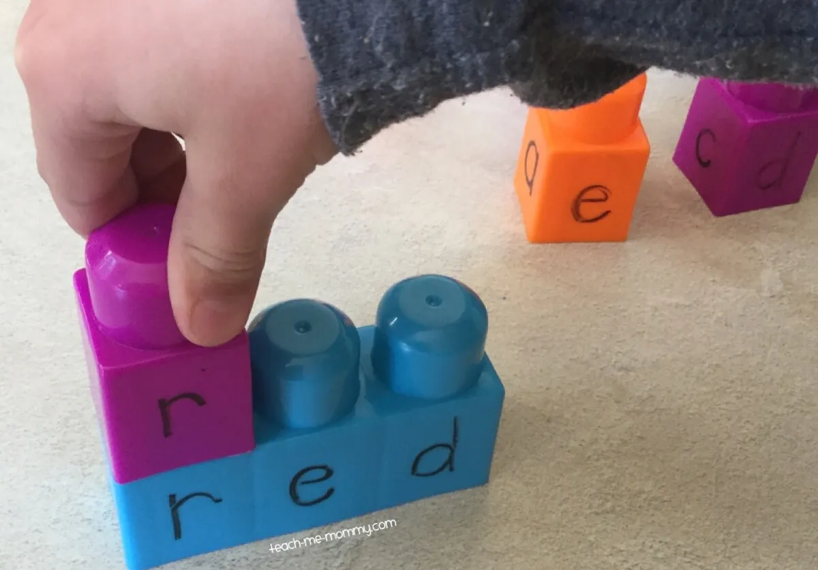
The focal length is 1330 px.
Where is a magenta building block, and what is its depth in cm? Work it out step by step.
Location: (155, 356)
Opposite edges: (108, 224), (191, 462)
Span in pixels = sqrt((191 - 108)^2 + (462 - 224)^2) = 252 px
True span: about 4.8 cm
Distance = focal length * true span / span in pixels = 1330 * 4.8 / 252 = 25.3 cm
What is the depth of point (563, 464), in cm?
31.0
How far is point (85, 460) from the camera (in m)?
0.303
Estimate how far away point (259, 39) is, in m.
0.197
